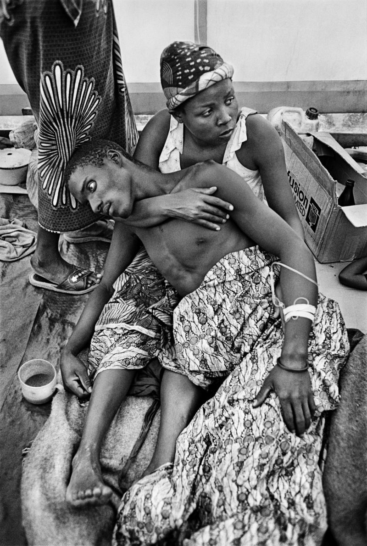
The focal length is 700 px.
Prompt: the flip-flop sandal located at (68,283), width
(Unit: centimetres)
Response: 9.2

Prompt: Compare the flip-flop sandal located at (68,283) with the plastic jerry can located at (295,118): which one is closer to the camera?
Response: flip-flop sandal

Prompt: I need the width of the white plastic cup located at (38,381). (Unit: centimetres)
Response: 10.1

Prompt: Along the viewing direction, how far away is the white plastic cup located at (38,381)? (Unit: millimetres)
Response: 1934

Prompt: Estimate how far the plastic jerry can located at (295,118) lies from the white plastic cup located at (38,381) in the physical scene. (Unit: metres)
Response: 1.497

